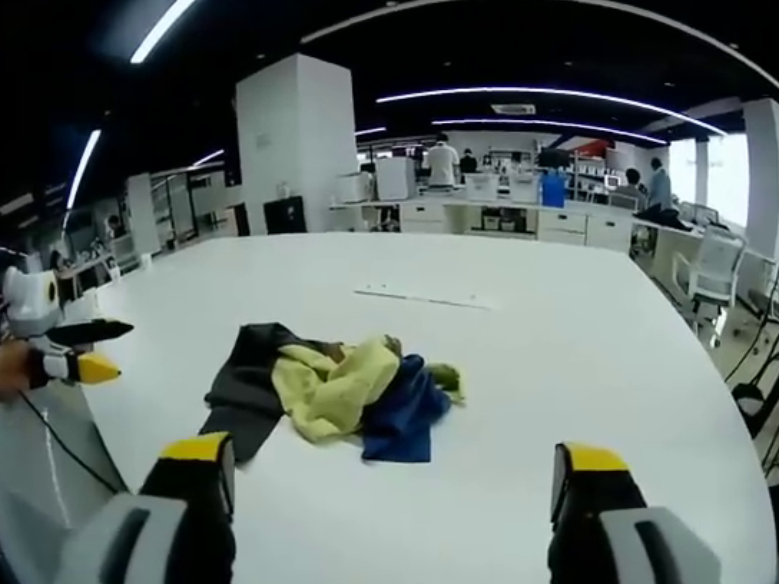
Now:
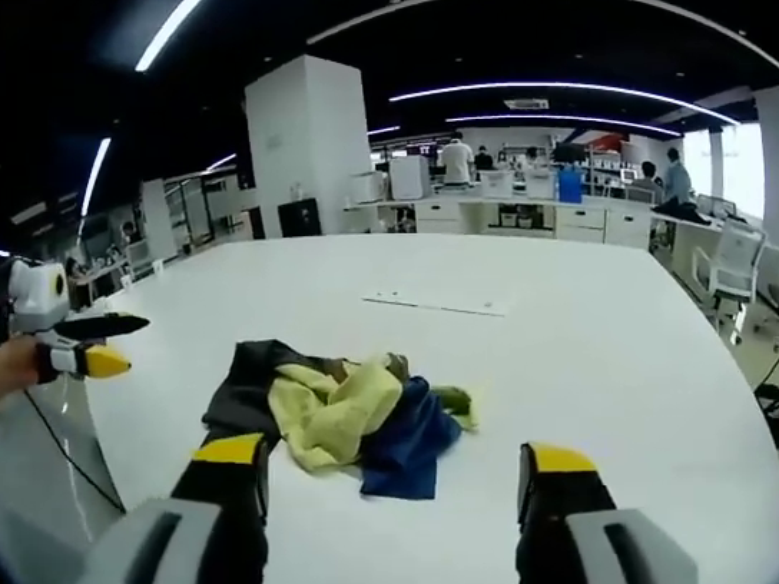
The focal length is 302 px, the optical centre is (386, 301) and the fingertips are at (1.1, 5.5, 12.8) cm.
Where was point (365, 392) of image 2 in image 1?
[366, 367]
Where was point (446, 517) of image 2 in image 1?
[442, 479]
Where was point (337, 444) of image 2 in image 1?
[340, 414]
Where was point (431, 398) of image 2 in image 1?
[423, 374]
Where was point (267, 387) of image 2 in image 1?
[269, 366]
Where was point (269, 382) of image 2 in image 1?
[272, 362]
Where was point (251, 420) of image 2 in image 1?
[254, 397]
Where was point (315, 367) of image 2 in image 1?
[315, 348]
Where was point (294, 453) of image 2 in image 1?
[297, 425]
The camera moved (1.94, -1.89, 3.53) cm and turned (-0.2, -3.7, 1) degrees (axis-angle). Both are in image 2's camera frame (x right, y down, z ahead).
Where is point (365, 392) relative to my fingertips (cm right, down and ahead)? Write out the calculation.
In image 1: (366, 367)
Lens distortion: too large to triangulate
Depth by eye ≈ 26.9 cm
Right of the camera ≈ -1.9 cm
Down from the camera ≈ 8.4 cm
From the fingertips = (right, down, depth) - fingertips = (-1.9, 8.4, 26.9) - (1.1, 5.5, 12.8) = (-3.0, 2.9, 14.1) cm
If I closed now, would that point be between the fingertips? no
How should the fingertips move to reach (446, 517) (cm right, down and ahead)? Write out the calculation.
In image 1: (442, 479)
Lens distortion: too large to triangulate
Depth by eye ≈ 19.9 cm
Right of the camera ≈ 4.9 cm
Down from the camera ≈ 17.7 cm
From the fingertips = (right, down, depth) - fingertips = (4.9, 17.7, 19.9) - (1.1, 5.5, 12.8) = (3.8, 12.2, 7.1) cm
If I closed now, would that point be between the fingertips? no
